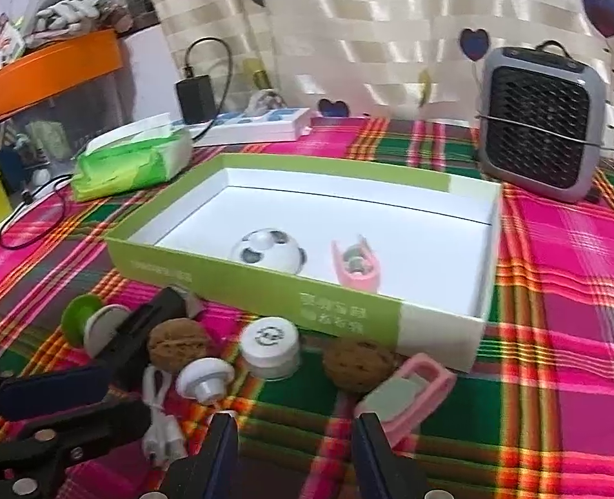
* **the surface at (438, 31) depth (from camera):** 42.2 cm
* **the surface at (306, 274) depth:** 24.8 cm
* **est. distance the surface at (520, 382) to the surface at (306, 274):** 14.1 cm
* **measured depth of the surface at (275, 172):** 34.0 cm
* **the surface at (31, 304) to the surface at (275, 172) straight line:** 23.2 cm
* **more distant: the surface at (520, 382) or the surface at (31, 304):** the surface at (31, 304)
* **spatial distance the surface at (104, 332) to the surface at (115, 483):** 8.1 cm
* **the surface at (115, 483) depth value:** 13.7 cm
